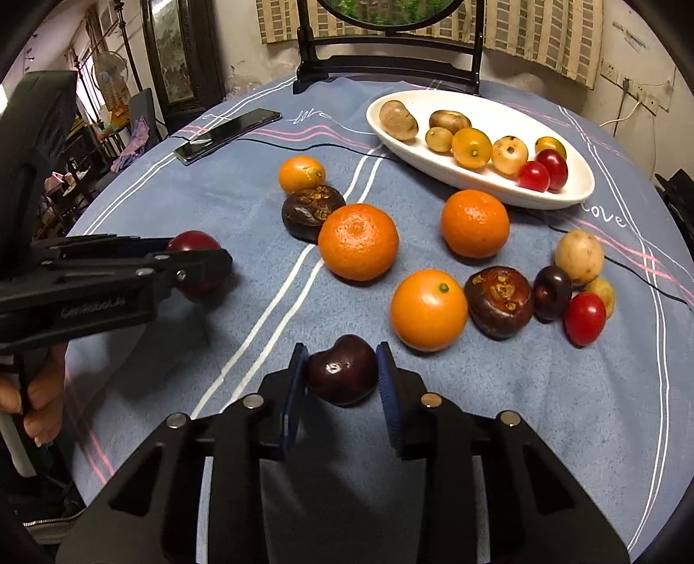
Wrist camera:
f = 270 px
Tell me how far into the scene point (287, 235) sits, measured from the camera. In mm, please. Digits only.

179

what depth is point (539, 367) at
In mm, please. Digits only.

111

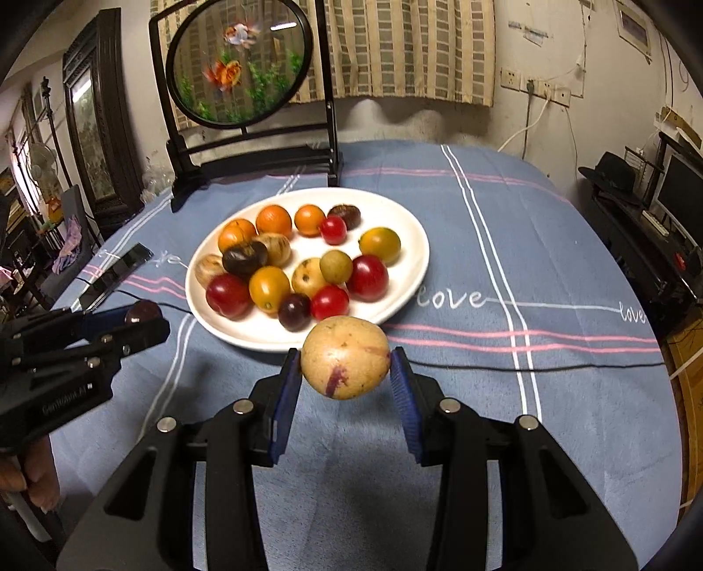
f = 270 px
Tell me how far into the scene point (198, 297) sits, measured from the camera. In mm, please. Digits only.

235

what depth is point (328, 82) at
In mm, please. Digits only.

356

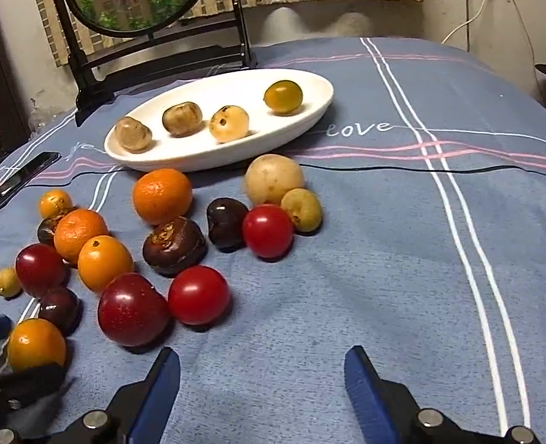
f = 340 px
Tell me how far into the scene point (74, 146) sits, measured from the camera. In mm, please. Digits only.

417

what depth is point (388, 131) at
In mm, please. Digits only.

290

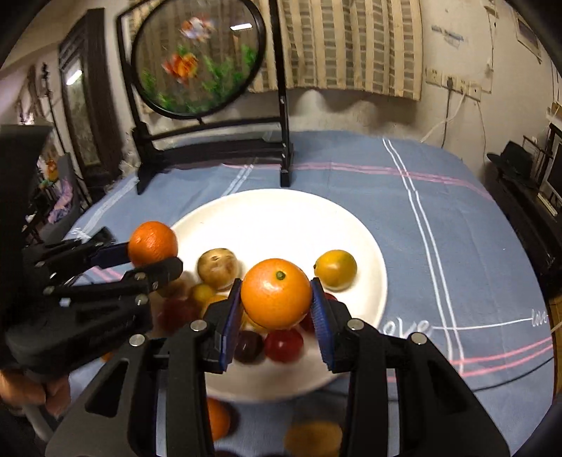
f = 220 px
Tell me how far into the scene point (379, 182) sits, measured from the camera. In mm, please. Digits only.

326

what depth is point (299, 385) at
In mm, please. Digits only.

121

